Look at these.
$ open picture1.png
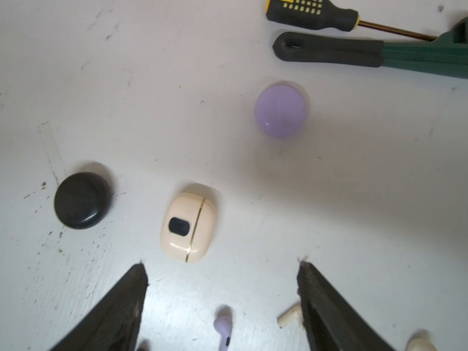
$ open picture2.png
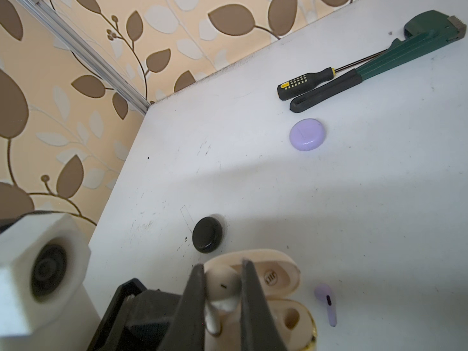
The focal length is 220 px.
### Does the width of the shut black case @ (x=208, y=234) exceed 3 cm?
Yes

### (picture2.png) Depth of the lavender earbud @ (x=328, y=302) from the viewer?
20.9 cm

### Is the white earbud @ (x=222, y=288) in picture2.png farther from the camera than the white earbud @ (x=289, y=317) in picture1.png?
No

